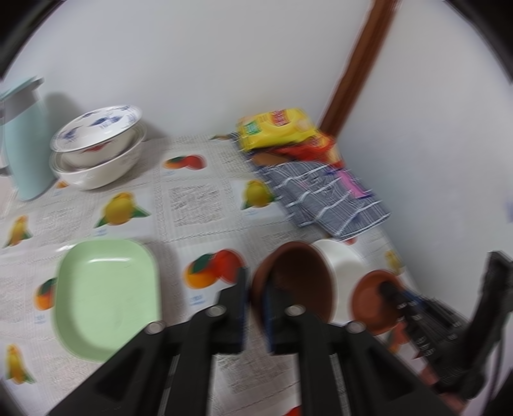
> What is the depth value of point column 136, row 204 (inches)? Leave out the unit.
10.8
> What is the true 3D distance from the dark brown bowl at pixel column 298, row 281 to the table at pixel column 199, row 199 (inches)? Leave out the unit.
9.3
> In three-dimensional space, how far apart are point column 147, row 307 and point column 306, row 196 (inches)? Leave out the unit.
11.2
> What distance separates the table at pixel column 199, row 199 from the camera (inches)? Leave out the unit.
12.6
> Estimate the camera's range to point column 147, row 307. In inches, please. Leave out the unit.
7.1
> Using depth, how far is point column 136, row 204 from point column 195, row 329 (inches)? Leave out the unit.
10.8
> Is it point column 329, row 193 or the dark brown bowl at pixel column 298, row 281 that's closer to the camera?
dark brown bowl at pixel column 298, row 281
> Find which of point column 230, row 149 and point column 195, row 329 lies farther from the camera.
point column 230, row 149
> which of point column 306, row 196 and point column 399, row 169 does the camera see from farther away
point column 399, row 169
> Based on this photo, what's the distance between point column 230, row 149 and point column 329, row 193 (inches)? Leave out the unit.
9.8
